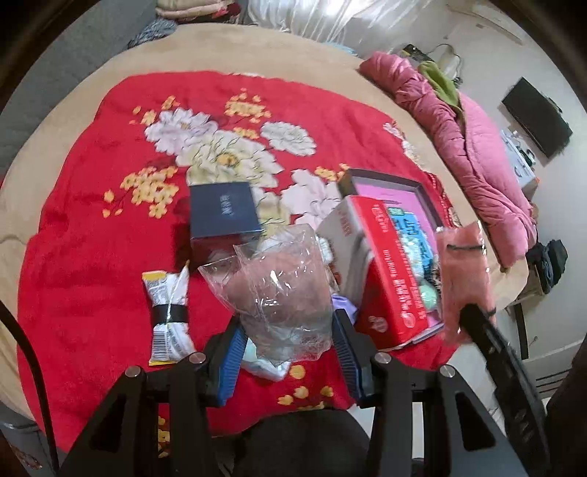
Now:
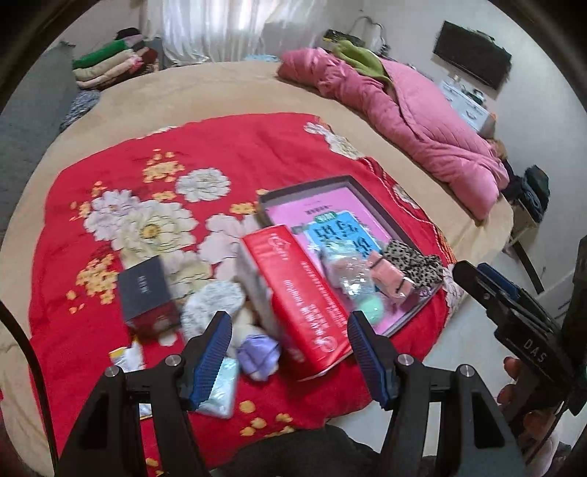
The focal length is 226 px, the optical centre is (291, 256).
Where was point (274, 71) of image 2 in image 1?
[357, 64]
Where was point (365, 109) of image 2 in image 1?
[434, 131]
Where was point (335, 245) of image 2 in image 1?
[405, 238]
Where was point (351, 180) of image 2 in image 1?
[420, 188]
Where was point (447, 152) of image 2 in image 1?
[495, 197]
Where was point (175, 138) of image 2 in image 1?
[264, 86]
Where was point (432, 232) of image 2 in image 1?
hidden
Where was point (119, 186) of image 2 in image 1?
[195, 108]
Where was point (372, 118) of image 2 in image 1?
[438, 140]
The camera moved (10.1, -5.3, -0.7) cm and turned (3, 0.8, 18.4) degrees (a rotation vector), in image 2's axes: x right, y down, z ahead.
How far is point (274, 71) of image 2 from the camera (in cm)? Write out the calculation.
Same point in image 1: (357, 64)
Lens distortion: too large to triangulate
Depth ≈ 104.8 cm
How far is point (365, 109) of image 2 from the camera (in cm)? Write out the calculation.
Same point in image 1: (434, 131)
Lens distortion: too large to triangulate
Depth ≈ 75.9 cm
